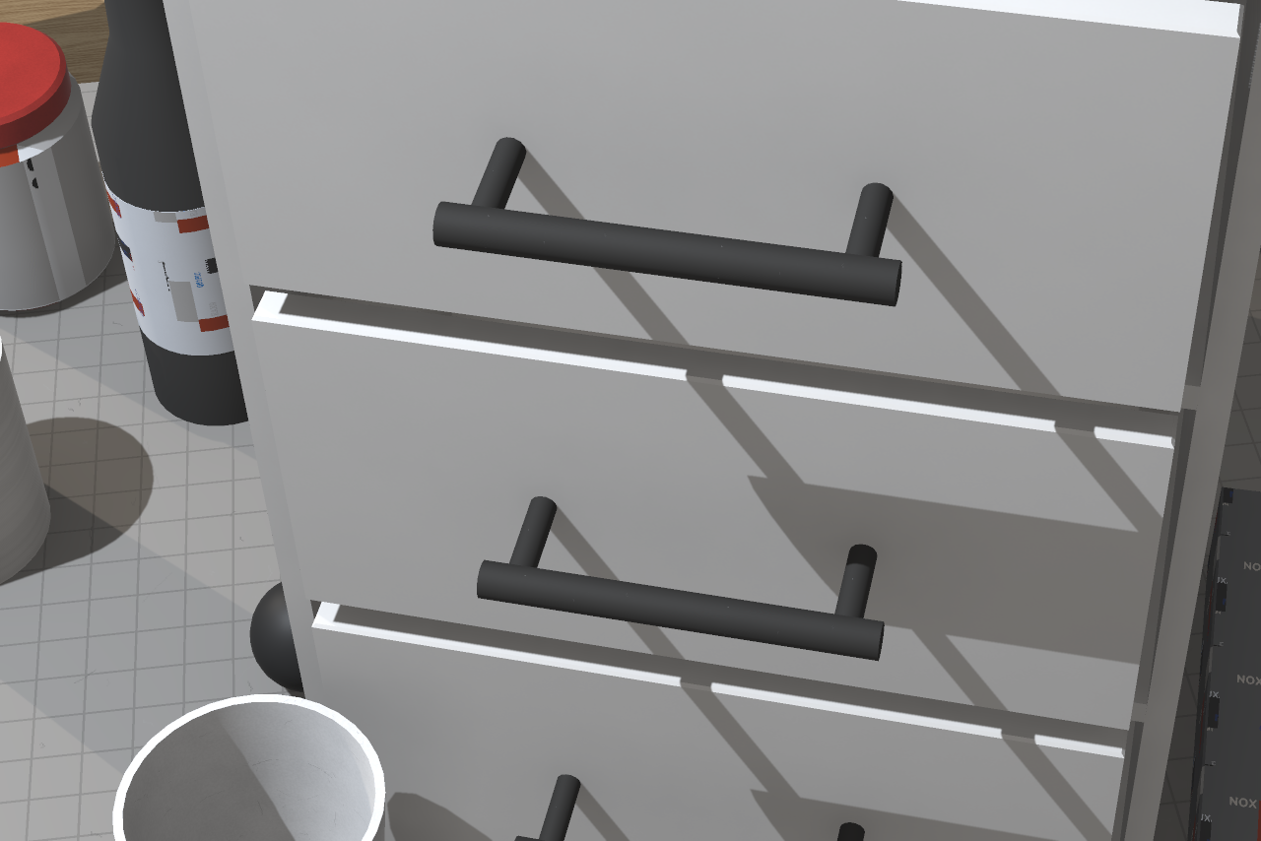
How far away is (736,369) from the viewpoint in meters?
0.70

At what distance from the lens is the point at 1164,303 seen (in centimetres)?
64.5

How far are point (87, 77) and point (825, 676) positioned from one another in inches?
63.54

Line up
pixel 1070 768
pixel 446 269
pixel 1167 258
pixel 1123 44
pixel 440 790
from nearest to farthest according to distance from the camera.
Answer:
pixel 1123 44, pixel 1167 258, pixel 446 269, pixel 1070 768, pixel 440 790

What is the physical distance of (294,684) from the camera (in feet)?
3.11

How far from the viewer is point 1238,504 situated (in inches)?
37.64

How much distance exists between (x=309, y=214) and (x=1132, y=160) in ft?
0.70

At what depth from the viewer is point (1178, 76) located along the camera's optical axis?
596 mm

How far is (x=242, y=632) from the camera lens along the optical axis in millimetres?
989

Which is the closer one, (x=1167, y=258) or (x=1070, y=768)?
(x=1167, y=258)

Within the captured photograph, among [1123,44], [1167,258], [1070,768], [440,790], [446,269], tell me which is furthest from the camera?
[440,790]

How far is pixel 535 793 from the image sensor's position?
858 millimetres

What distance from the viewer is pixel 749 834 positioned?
0.85 m

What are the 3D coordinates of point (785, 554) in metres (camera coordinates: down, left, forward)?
(0.038, -0.044, 0.745)

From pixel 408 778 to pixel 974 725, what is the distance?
0.20 metres

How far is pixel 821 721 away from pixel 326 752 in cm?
15.9

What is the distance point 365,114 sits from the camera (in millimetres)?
662

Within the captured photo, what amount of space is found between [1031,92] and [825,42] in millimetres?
49

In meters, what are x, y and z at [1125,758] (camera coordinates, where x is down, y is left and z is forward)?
(0.118, -0.173, 0.923)

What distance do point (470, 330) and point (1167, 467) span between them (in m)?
0.19

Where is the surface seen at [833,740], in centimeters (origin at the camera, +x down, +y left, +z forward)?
(9.7, -6.2, 80.1)

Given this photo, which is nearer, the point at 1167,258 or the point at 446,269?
the point at 1167,258
